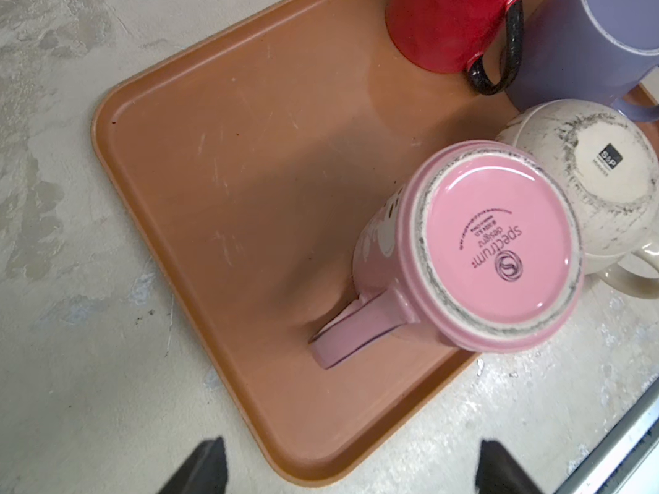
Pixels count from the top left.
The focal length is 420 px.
[request] Is 'go left' good advice for getting the gripper to the pink mug located at (468, 250), judging by the camera view?
[reply] no
[request] After mirroring the image horizontally, which of the two has the smaller x coordinate, the white mug located at (591, 149) or the pink mug located at (468, 250)?
[reply] the white mug
[request] If the right half of the photo were blacked out, could you still see the white mug located at (591, 149)?
[reply] no
